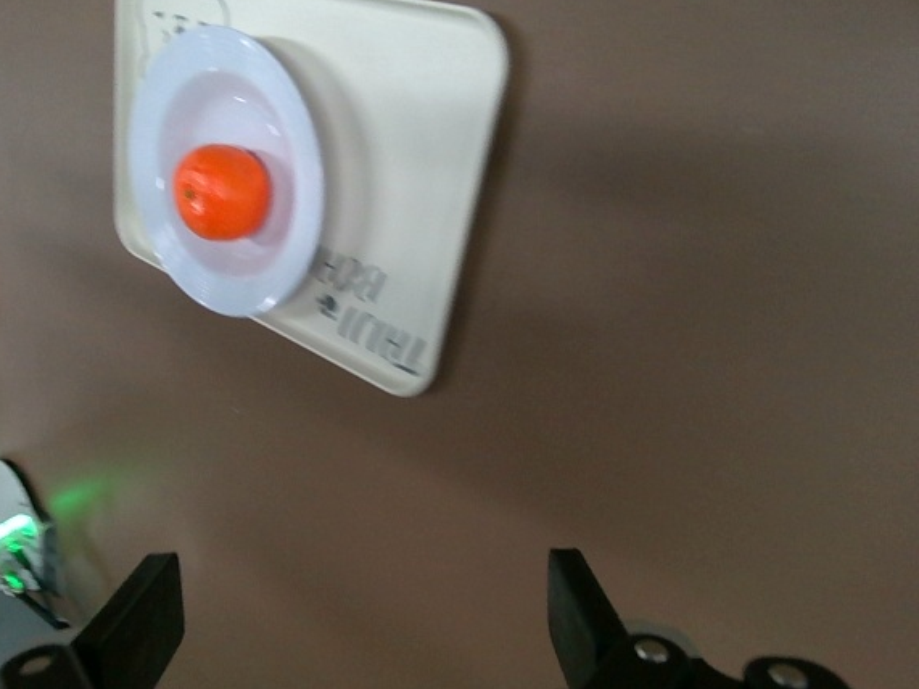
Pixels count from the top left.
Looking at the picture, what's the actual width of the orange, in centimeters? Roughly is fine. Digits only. 7
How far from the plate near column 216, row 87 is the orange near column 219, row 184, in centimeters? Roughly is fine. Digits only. 10
